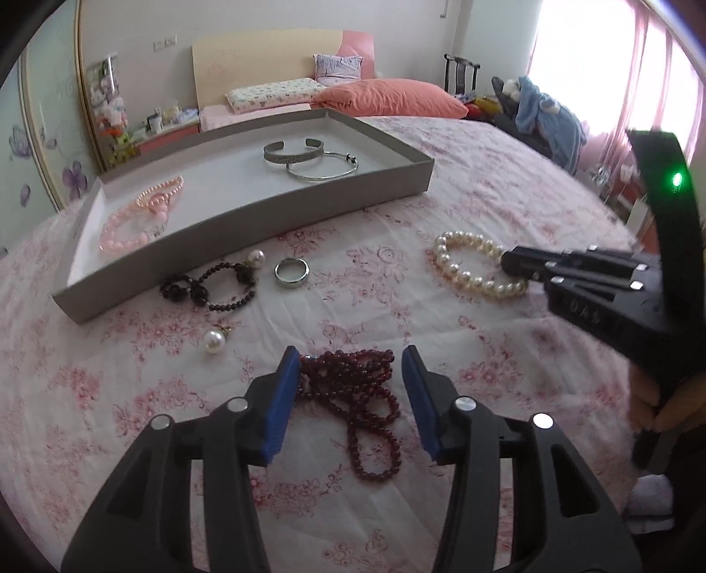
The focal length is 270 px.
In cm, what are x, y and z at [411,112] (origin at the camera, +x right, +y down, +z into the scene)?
(28.0, -81.5, 105.1)

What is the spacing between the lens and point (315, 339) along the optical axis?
0.457ft

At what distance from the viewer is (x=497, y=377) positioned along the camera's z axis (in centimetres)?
13.0

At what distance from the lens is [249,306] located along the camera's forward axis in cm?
14.9

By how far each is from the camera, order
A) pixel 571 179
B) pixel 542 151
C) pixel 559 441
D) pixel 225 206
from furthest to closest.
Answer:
pixel 542 151 → pixel 571 179 → pixel 225 206 → pixel 559 441

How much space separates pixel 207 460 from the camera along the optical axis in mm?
51

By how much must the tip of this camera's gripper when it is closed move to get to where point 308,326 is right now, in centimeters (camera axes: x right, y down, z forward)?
(-2.3, -1.4, 1.3)

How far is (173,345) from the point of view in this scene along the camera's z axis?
12.7 cm

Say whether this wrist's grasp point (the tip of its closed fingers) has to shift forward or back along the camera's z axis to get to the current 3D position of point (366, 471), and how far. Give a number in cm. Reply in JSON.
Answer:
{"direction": "back", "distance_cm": 3.2}

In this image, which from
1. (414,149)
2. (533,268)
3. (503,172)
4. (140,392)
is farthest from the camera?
(503,172)

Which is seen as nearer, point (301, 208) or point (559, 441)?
point (559, 441)

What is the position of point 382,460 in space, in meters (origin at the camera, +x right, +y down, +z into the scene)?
(0.014, 0.077, 0.102)

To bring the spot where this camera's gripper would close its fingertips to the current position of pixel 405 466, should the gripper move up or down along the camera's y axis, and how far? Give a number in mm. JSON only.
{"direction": "down", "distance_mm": 46}

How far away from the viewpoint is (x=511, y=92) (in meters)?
1.344

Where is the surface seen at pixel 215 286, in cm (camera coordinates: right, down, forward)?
(-8.6, -0.1, 15.5)

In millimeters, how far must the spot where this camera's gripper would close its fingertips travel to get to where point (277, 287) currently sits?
63

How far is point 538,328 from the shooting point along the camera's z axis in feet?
0.499

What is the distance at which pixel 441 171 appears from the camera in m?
0.282

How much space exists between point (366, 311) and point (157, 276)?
138 mm

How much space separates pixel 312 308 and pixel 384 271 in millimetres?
53

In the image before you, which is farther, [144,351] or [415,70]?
[415,70]

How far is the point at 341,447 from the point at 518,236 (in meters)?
0.228

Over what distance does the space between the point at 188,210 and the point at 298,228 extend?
0.110m

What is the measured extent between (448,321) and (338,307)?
0.065 m

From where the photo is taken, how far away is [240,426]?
0.066m

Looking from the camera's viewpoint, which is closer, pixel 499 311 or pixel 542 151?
pixel 499 311

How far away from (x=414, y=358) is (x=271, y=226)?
0.128 meters
